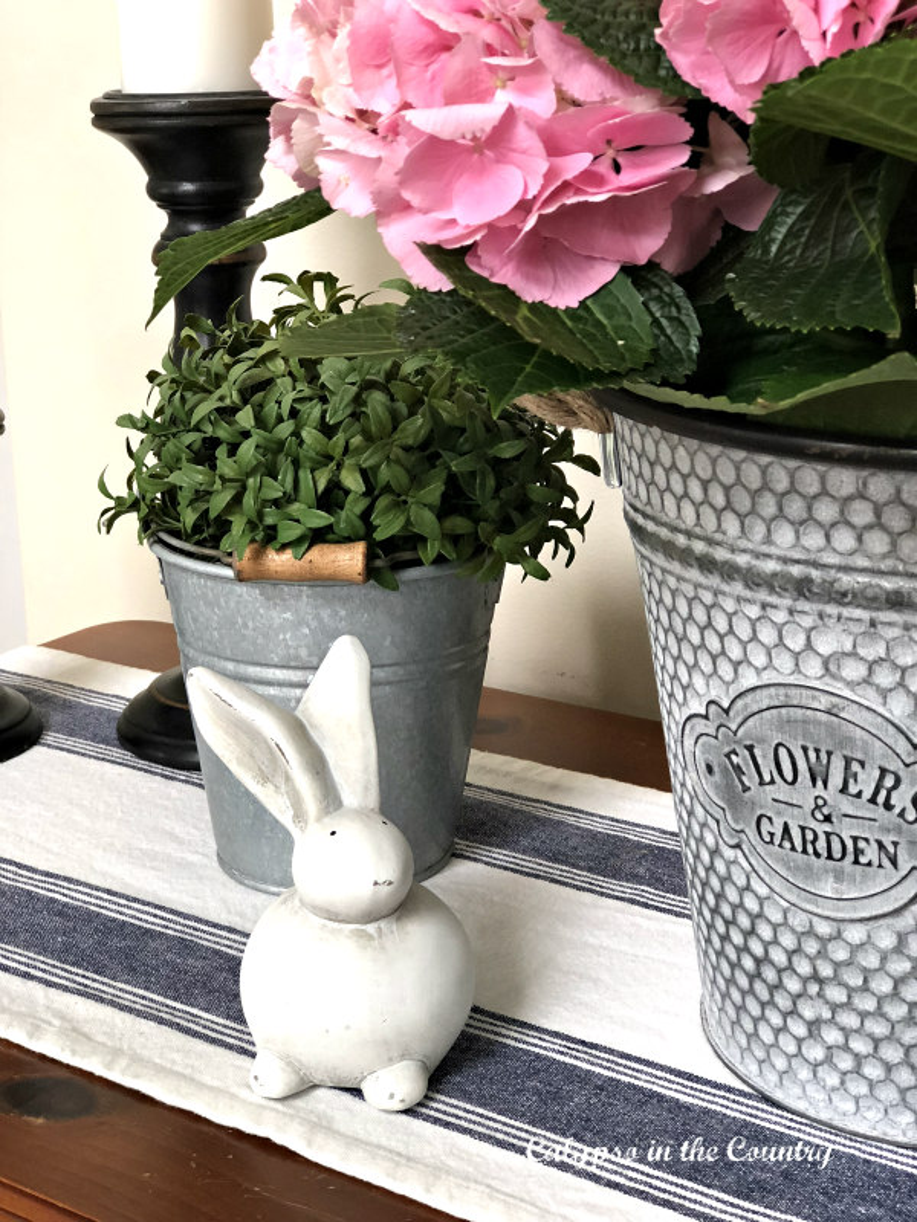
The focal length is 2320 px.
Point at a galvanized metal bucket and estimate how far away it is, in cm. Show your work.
Position in the image: (404, 689)
Edges: (168, 598), (468, 750)
Apparent size = sqrt((468 - 168)^2 + (750 - 598)^2) = 336 px
Physical size ≈ 12.8 cm
Distance from the camera = focal length * physical size / apparent size = 2320 * 12.8 / 336 = 88.4 cm
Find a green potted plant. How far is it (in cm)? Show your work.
Position in the image: (347, 498)
Edges: (274, 278), (425, 874)
Apparent size = sqrt((425 - 274)^2 + (874 - 278)^2) = 615 px
Physical size ≈ 23.0 cm
Distance from the camera = focal length * physical size / apparent size = 2320 * 23.0 / 615 = 86.8 cm
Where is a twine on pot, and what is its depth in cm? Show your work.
Position in the image: (567, 410)
Edges: (517, 399), (610, 420)
Apparent size = sqrt((610 - 517)^2 + (420 - 399)^2) = 95 px
Physical size ≈ 3.2 cm
Distance from the camera = focal length * physical size / apparent size = 2320 * 3.2 / 95 = 78.1 cm
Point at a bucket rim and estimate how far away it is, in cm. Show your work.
Position in the image: (223, 565)
Edges: (150, 550), (471, 578)
Apparent size = sqrt((471 - 150)^2 + (578 - 550)^2) = 322 px
Physical size ≈ 12.2 cm
Distance from the camera = focal length * physical size / apparent size = 2320 * 12.2 / 322 = 87.9 cm
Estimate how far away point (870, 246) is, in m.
0.630
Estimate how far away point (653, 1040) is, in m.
0.806
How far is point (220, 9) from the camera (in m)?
0.960
